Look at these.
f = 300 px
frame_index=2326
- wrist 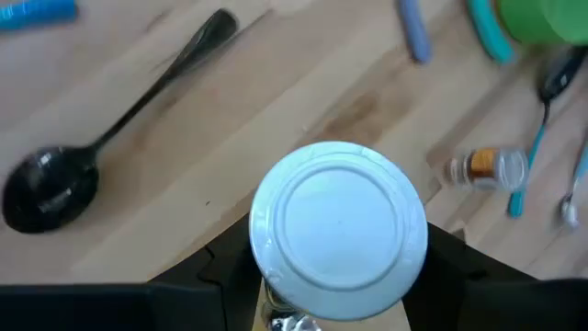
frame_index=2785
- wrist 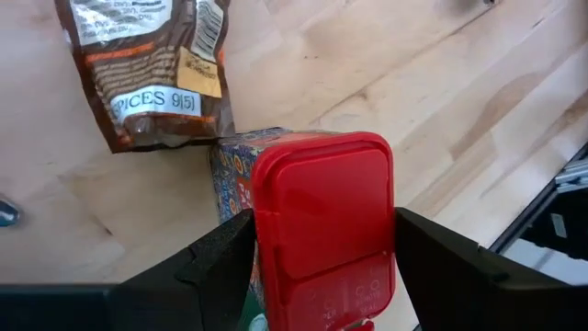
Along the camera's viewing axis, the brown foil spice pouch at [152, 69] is 10.6 cm out.
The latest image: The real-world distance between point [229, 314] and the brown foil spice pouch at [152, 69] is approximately 8.6 cm.
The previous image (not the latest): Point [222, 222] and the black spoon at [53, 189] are 11.0 cm apart.
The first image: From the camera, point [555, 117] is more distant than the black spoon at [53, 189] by 17.6 cm.
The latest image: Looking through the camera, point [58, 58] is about 11.8 cm away.
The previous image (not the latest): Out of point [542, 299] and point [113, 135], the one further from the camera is point [113, 135].
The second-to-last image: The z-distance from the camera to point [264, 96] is 23.5 cm.
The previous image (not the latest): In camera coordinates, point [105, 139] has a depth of 19.8 cm.
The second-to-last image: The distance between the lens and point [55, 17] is 18.2 cm.
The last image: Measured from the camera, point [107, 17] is 11.3 cm away.
